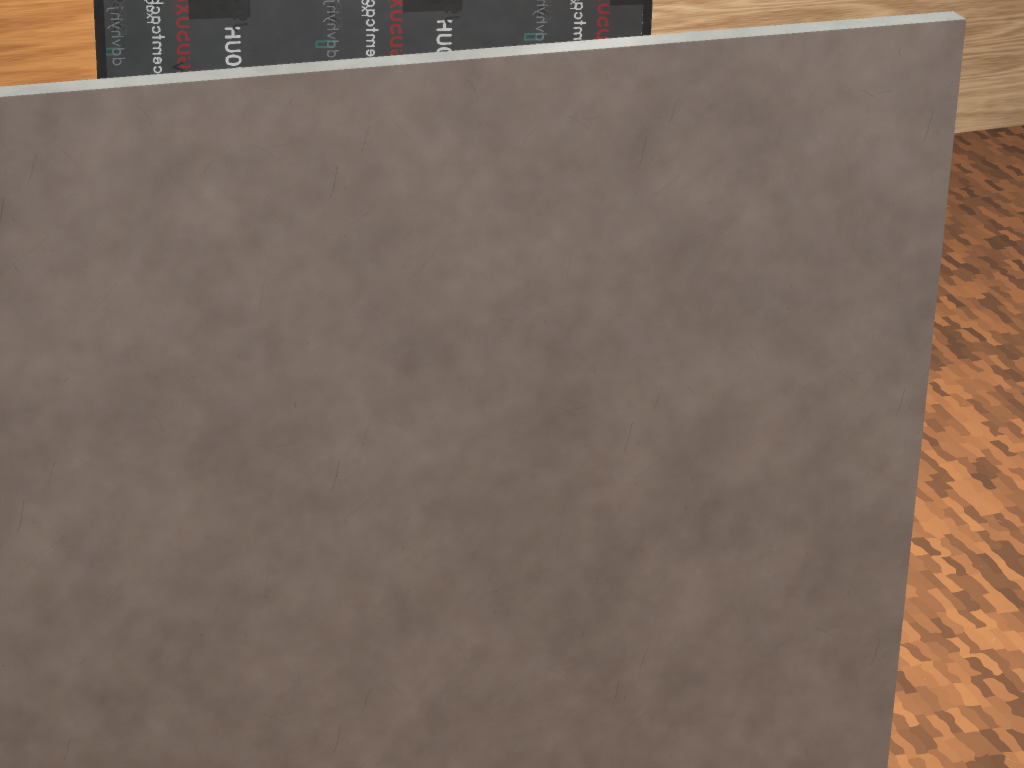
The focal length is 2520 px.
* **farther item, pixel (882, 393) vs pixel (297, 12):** Pixel (297, 12).
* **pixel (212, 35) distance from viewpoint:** 2.34 meters.
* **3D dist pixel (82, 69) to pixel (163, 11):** 2.11 meters.
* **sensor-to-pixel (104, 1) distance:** 2.31 meters.
